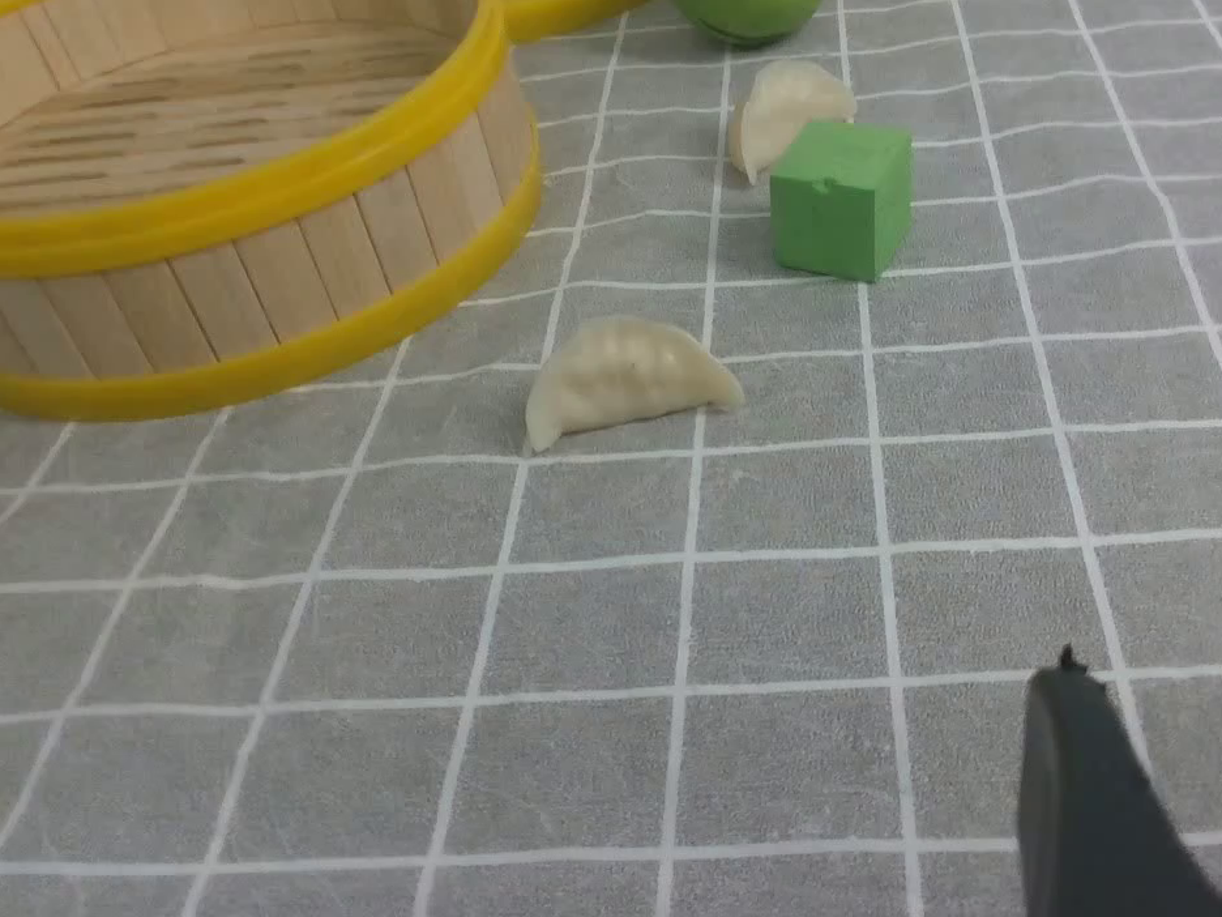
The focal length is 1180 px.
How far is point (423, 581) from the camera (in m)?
0.299
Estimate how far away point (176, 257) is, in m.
0.327
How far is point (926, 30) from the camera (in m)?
0.494
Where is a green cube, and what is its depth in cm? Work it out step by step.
Location: (844, 167)
Opposite edges: (838, 276), (843, 124)
Apparent span = sqrt((843 - 838)^2 + (276 - 124)^2) = 152 px
Physical span ≈ 4.8 cm
Distance from the camera = focal length * physical span / apparent span = 1180 * 4.8 / 152 = 37.3 cm
